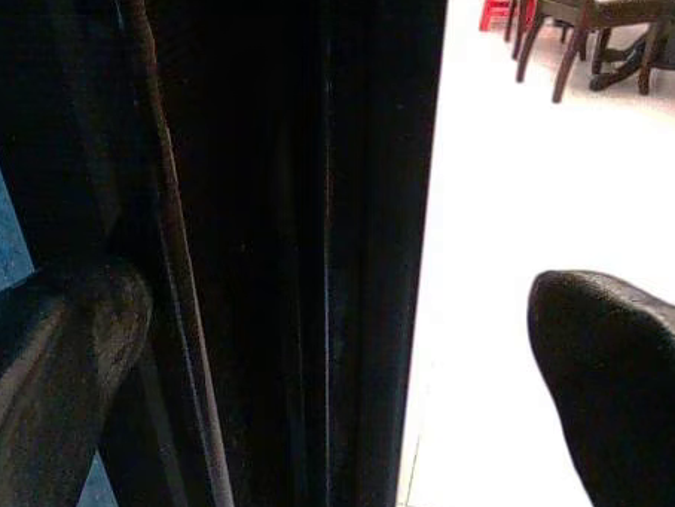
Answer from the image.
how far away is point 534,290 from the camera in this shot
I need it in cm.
Roughly 10.7 cm.

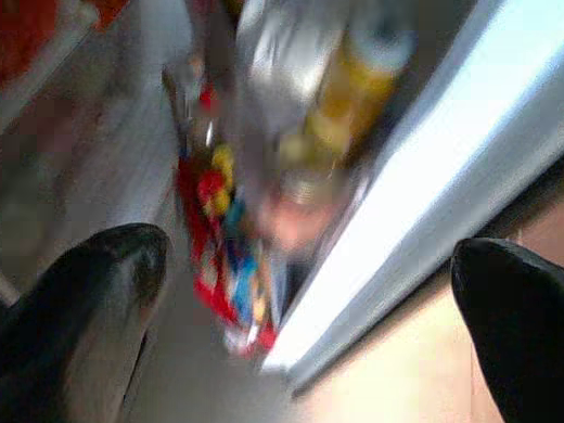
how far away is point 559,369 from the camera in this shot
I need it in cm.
Roughly 6.9 cm.

